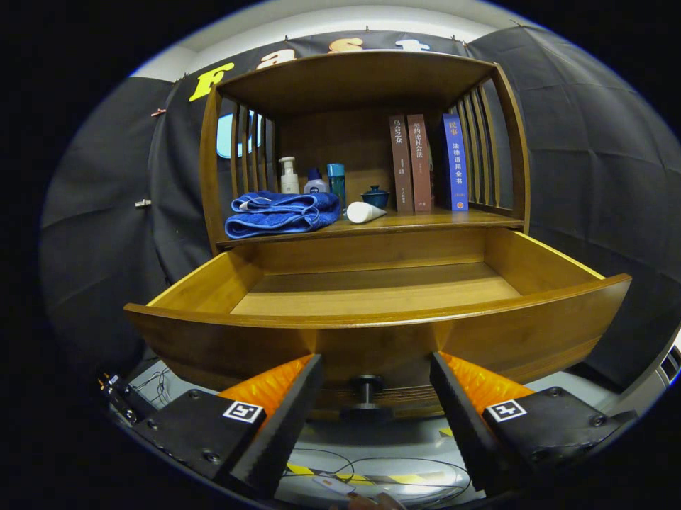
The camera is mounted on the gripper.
What's the distance from my viewpoint to the folded blue towel at pixel (282, 214)? A rough figure will do. 35 centimeters
I'm checking: the countertop at pixel (429, 221) further than 20 centimeters from the camera? Return a boolean. True
Would you say the blue can at pixel (337, 181) sits under 20 centimeters away from the camera? Return a boolean. False
Kindly provide the distance between the countertop at pixel (429, 221) and the dark lidded bowl at pixel (375, 195). A rough figure will do. 22 centimeters
The wooden drawer at pixel (379, 329) — depth? A rough figure will do. 12 centimeters
Which sits closer to the camera, the point at (323, 188) or the point at (379, 335), in this frame? The point at (379, 335)
